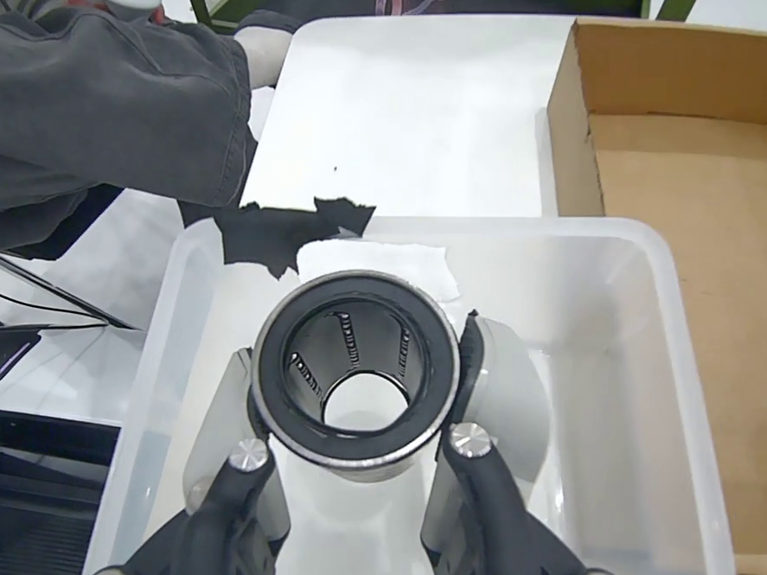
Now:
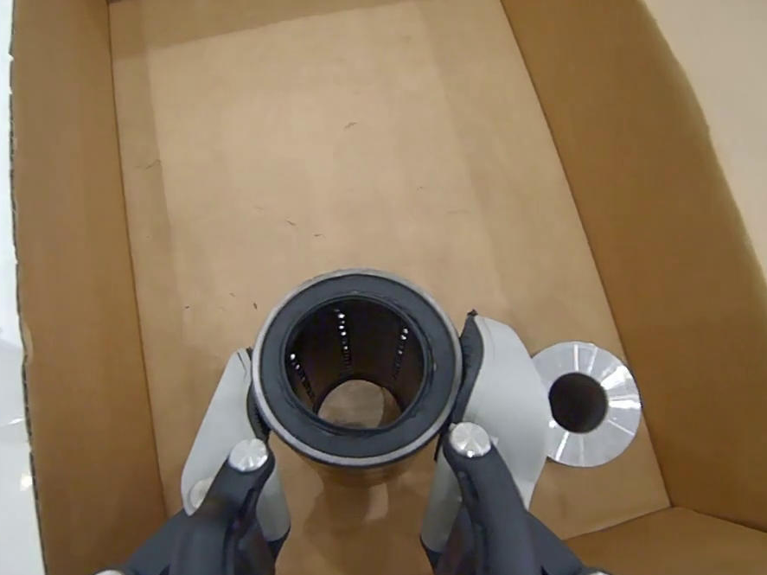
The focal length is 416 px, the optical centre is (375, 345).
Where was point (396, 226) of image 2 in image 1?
[762, 300]
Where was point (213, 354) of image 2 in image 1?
hidden
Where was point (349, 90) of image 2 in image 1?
[727, 206]
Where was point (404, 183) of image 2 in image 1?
out of view
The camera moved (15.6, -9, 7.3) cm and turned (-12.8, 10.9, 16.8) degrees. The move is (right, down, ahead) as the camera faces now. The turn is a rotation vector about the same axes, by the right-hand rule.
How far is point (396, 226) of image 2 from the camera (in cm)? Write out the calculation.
In image 1: (762, 300)
Lens distortion: too large to triangulate
Estimated depth ≈ 18.6 cm
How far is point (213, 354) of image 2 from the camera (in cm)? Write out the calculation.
In image 1: hidden, so can't triangulate
Estimated depth ≈ 17.5 cm
